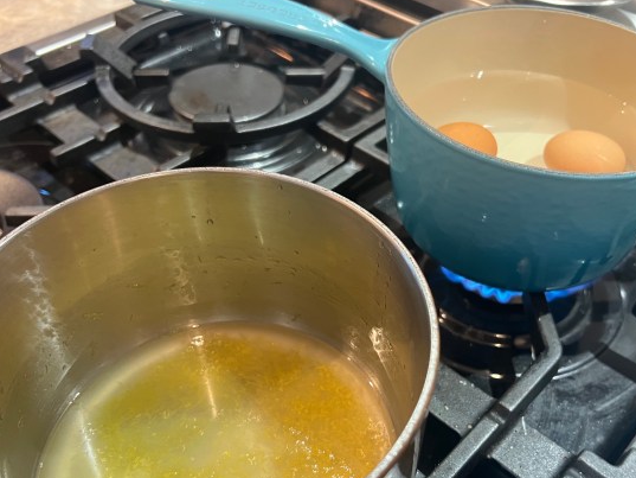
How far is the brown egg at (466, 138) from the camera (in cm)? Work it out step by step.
Edge pixels: (438, 128), (497, 152)
Actual size ~ 4.9 cm
Apparent size = sqrt((497 - 438)**2 + (152 - 128)**2) = 64 px
Focal length ~ 650 px
Depth = focal length * actual size / apparent size = 650 * 4.9 / 64 = 49.8 cm
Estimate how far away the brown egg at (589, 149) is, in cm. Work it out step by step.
Edge pixels: (543, 152), (624, 152)
Actual size ~ 6.4 cm
Apparent size = 624 - 543 = 81 px
Depth = focal length * actual size / apparent size = 650 * 6.4 / 81 = 51.4 cm
